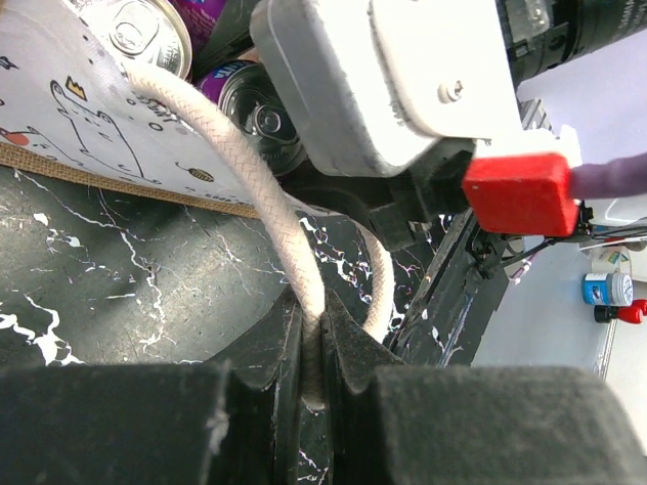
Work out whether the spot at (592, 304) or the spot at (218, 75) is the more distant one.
the spot at (592, 304)
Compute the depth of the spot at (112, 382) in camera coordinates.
approx. 33 mm
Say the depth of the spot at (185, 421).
approx. 31 mm
